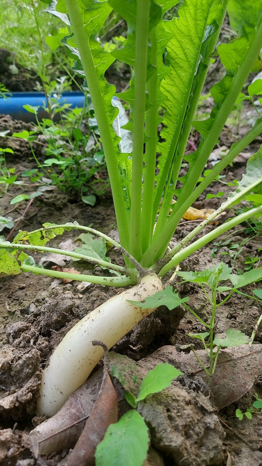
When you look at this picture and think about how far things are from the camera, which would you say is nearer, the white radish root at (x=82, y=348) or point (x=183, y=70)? the white radish root at (x=82, y=348)
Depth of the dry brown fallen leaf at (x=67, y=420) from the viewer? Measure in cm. 27.3 centimeters
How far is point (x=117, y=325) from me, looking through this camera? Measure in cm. 30.9 centimeters
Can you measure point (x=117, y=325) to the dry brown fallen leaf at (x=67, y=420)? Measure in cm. 8.4 centimeters
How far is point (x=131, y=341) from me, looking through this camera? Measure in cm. 34.2 centimeters
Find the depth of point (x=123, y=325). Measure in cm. 31.1 centimeters
